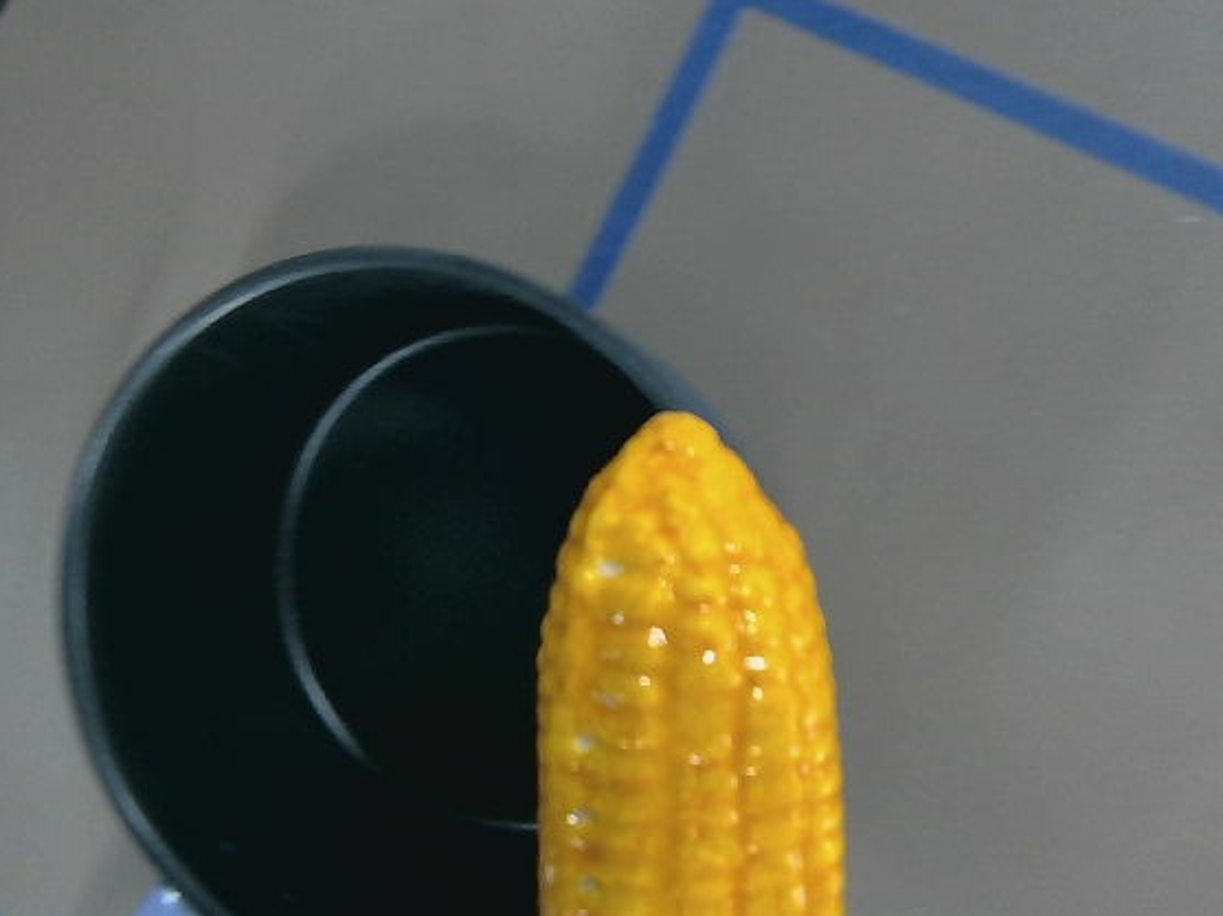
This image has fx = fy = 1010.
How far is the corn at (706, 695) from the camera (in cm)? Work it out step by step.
True size ≈ 4.0 cm
Opposite edges: (539, 695), (835, 695)
Size in the image = 835 - 539 = 296 px
Distance from the camera = focal length × true size / size in the image = 1010 × 4.0 / 296 = 13.6 cm
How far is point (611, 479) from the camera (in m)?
0.14
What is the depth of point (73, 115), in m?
0.34
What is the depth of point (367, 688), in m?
0.32
